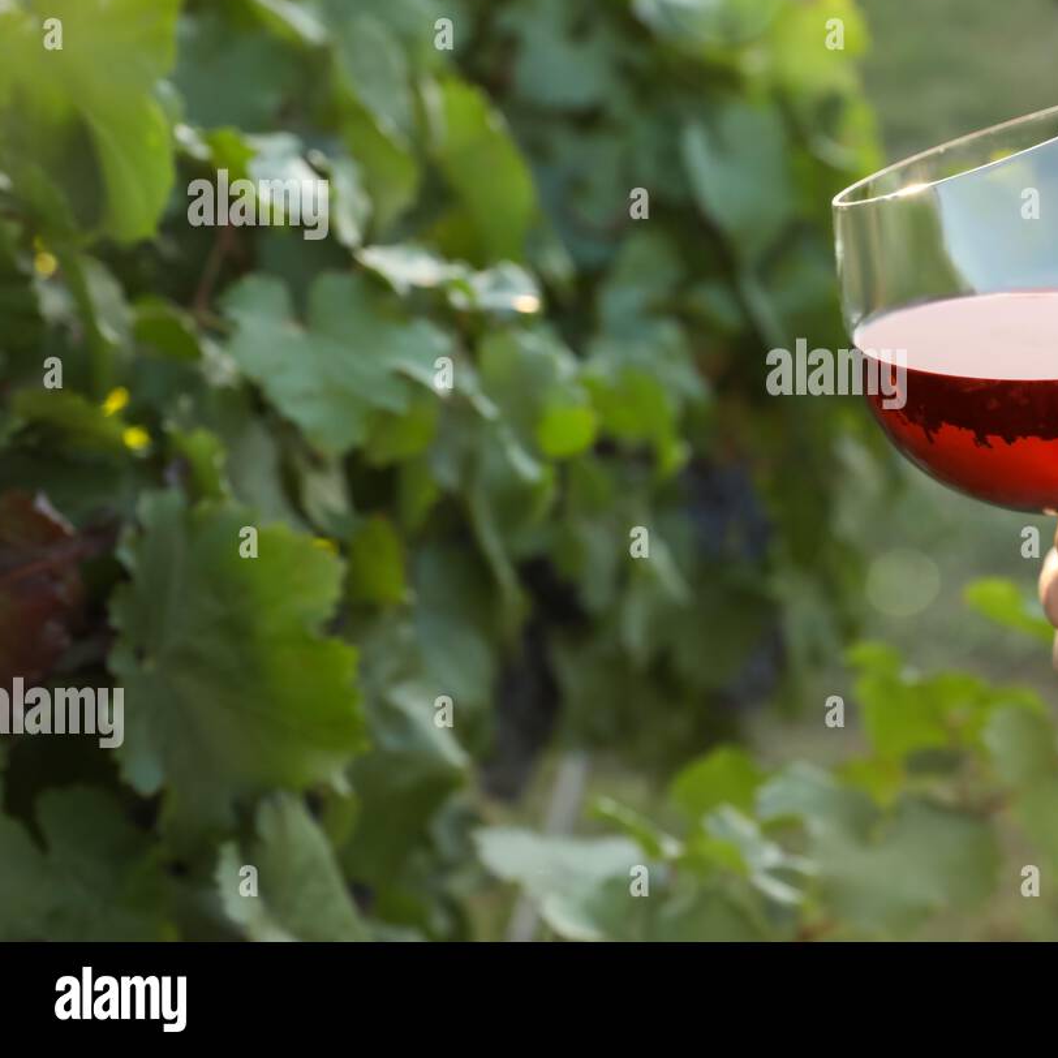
1. From the camera's point of view, which is nearer: point column 203, row 14 or point column 184, row 546? Format: JSON
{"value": "point column 184, row 546"}
2. The green leaf at column 227, row 662 is how far from the camera, in m? Format: JSON
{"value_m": 0.841}
3. How far back from the lens is point column 203, row 719, in m? Format: JSON
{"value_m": 0.841}
4. What distance is there between point column 203, row 719 and the green leaf at column 227, row 662, in m? Format: JSON
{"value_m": 0.019}
5. What's the distance to point column 143, row 421 from the camera position, in m? Format: JSON
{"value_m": 0.892}
